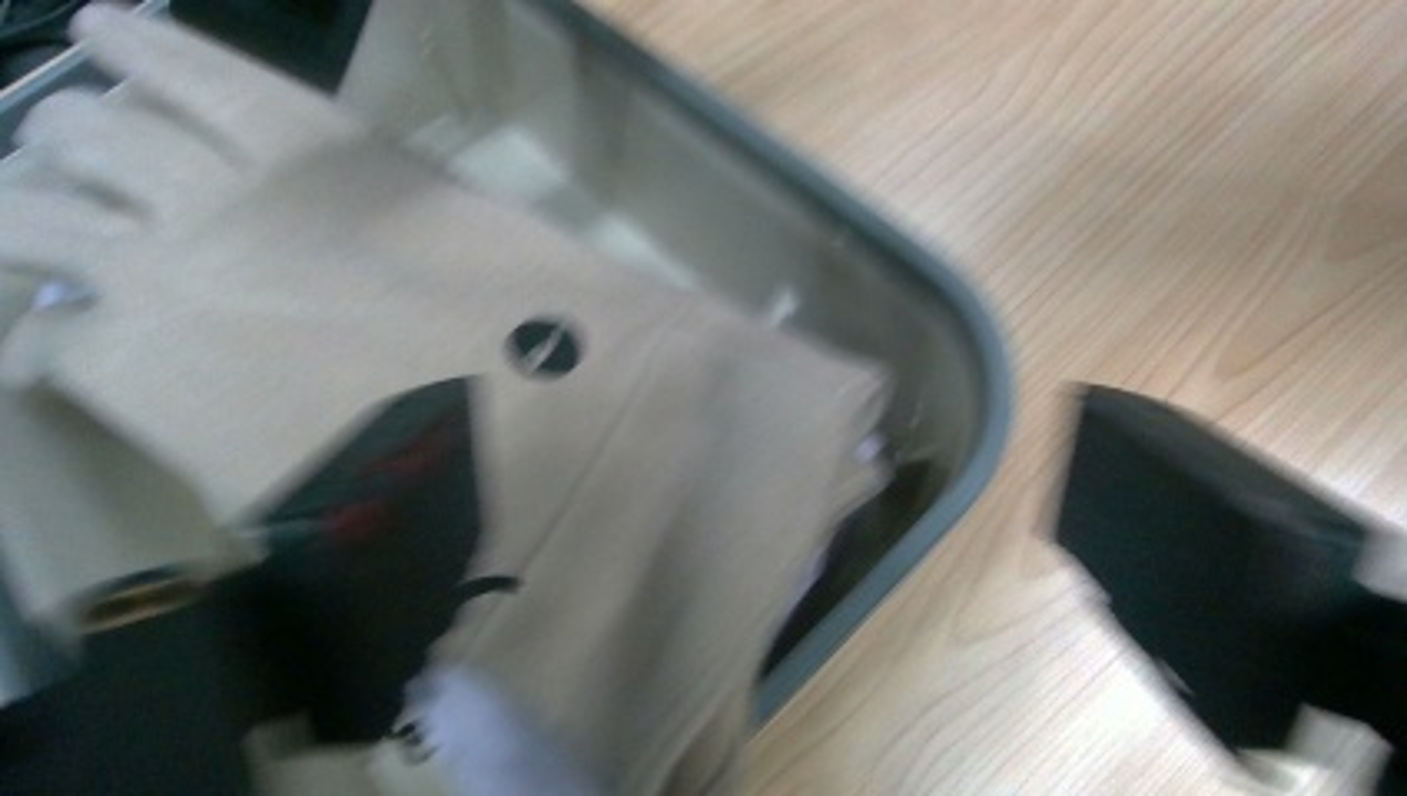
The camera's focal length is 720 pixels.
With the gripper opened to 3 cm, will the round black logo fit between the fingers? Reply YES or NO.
YES

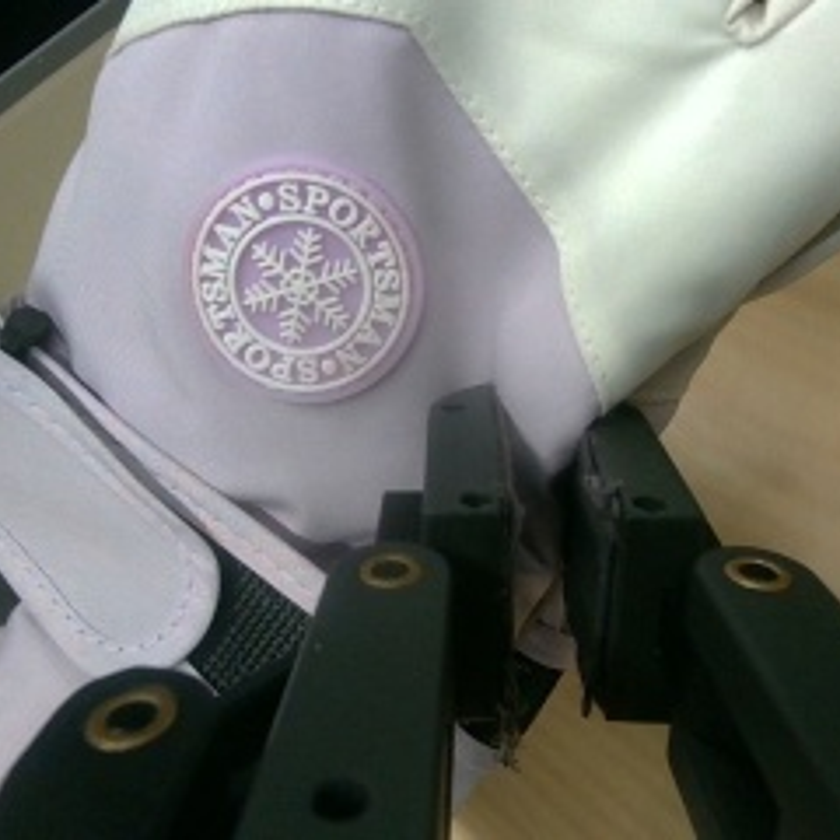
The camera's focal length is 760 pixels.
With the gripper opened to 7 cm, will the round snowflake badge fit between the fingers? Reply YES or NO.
YES

